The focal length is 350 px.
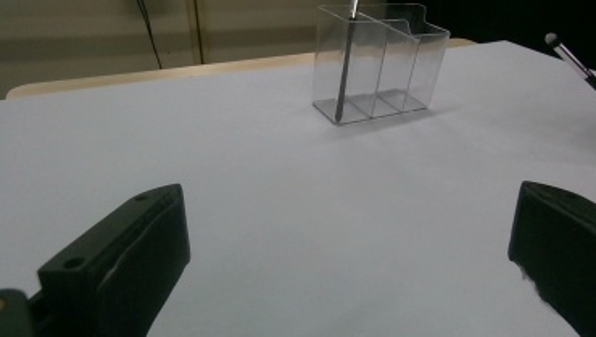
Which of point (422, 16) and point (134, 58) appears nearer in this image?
point (422, 16)

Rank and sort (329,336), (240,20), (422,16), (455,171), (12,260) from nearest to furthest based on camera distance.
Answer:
(329,336) → (12,260) → (455,171) → (422,16) → (240,20)

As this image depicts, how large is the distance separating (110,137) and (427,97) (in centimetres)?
32.3

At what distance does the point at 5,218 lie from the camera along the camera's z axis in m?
0.234

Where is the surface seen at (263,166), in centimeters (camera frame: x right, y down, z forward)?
(-2.8, -0.1, 29.1)

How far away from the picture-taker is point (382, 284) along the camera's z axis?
7.93 inches

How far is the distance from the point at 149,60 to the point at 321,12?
127.6 centimetres

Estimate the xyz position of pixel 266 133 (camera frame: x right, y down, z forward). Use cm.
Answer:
(-2.9, -3.4, 33.6)

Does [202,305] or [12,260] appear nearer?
[202,305]

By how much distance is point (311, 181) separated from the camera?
0.279 metres

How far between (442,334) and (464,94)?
0.347 meters

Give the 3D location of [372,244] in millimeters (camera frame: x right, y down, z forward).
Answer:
(49, 50, 227)

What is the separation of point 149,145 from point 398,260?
228 millimetres

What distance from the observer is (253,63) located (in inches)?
21.58

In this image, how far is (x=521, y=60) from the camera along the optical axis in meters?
0.568

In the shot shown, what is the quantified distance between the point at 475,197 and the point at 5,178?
35.8cm

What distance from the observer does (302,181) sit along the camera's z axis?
0.278 m

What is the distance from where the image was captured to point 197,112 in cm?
36.3

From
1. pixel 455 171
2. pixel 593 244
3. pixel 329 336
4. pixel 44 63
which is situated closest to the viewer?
pixel 593 244

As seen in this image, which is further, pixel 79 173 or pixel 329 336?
pixel 79 173

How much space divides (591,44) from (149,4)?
4.734 ft

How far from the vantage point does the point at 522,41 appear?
1130 mm

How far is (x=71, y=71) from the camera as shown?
1.310m
